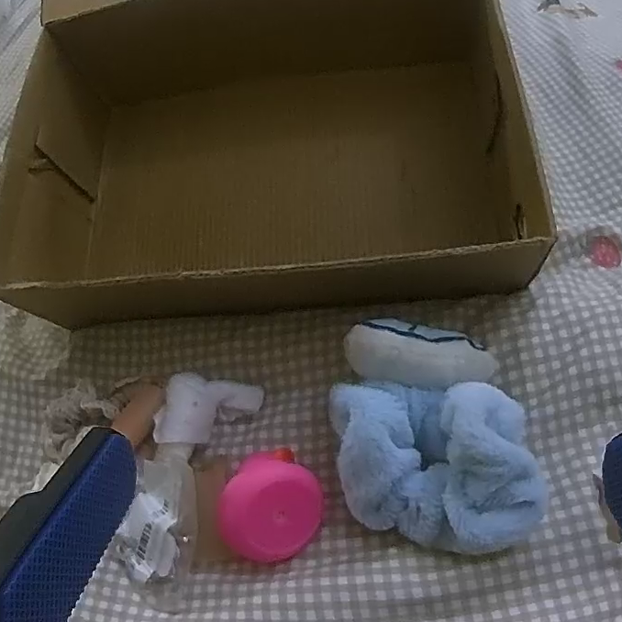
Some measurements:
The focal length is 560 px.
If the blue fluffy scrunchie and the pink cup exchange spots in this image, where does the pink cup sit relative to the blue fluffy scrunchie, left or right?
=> right
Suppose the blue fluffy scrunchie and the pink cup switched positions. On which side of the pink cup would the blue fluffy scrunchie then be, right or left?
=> left
